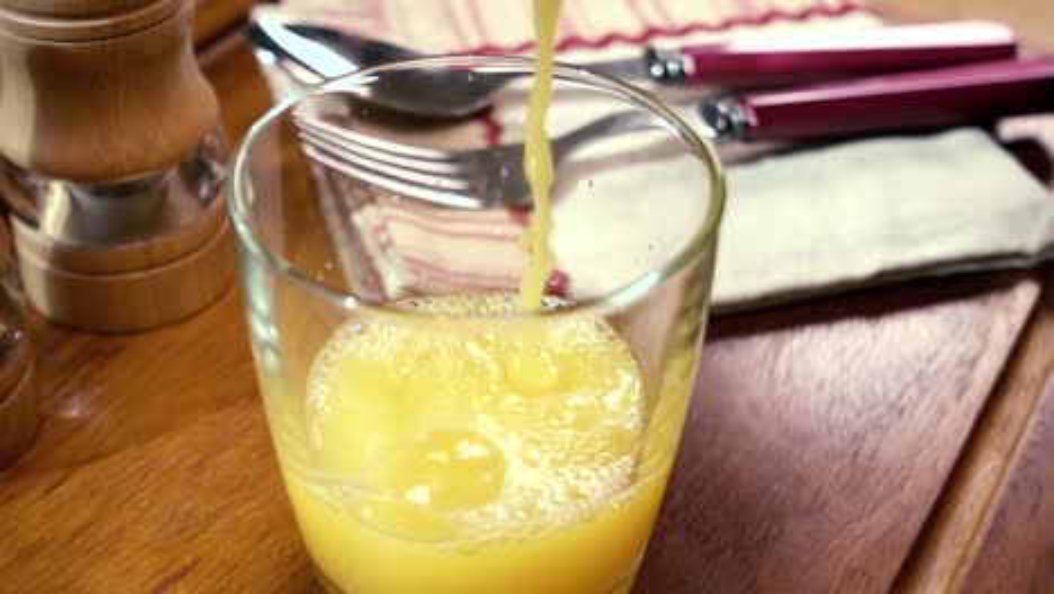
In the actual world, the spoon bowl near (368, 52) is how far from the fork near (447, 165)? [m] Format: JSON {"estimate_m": 0.053}
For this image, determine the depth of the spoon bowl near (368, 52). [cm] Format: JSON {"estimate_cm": 57.8}
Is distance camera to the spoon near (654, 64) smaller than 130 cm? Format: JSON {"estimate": true}
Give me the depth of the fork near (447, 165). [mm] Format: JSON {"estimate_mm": 539}
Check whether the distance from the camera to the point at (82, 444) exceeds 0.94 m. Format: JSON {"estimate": false}
